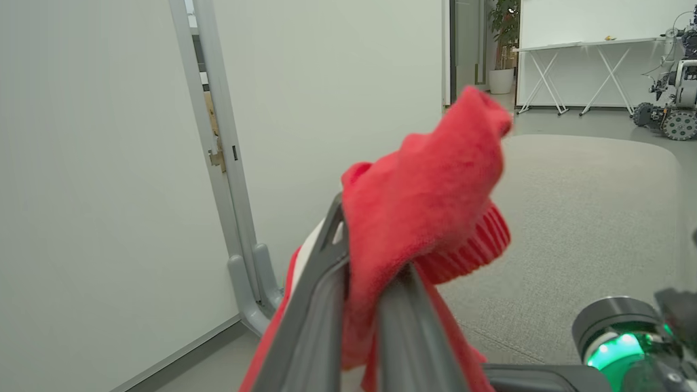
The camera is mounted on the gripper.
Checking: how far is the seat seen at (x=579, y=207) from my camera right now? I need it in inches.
23.6 in

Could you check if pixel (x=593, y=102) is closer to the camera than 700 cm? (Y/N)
Y

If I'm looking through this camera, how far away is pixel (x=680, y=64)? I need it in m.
2.211 m

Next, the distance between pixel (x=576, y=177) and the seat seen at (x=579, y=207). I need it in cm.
16.8 cm

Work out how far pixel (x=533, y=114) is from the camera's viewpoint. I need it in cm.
353.8 cm

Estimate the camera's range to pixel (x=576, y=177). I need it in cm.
72.8 cm

